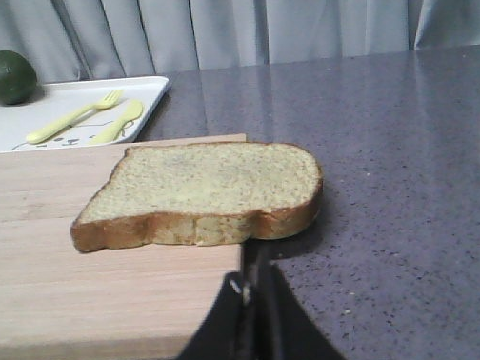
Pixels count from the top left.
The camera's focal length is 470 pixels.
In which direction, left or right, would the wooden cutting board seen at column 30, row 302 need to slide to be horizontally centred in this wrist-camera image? Right
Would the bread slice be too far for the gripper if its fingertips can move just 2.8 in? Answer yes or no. Yes
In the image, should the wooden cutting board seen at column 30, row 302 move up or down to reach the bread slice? Up
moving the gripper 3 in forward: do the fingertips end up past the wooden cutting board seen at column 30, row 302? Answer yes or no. No
